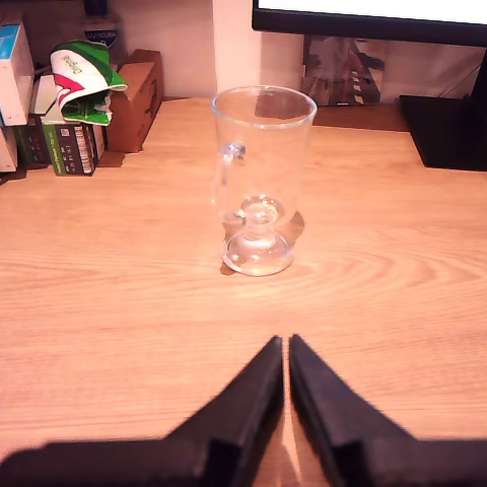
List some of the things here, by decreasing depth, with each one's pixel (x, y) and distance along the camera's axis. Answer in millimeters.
- brown cardboard box: [134, 110], 434 mm
- green white plastic wrapper: [84, 78], 386 mm
- clear glass mug: [263, 132], 251 mm

